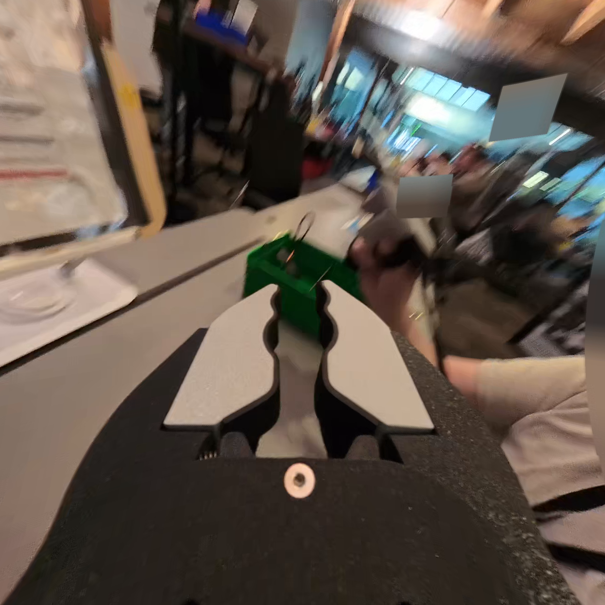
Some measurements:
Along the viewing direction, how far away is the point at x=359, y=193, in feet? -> 6.4 feet
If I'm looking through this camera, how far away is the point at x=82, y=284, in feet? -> 1.4 feet
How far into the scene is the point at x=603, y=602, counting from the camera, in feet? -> 0.7 feet
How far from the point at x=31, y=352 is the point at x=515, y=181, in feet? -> 7.1 feet
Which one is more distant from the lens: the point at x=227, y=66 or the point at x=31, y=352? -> the point at x=227, y=66
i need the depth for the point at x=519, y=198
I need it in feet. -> 5.8 feet
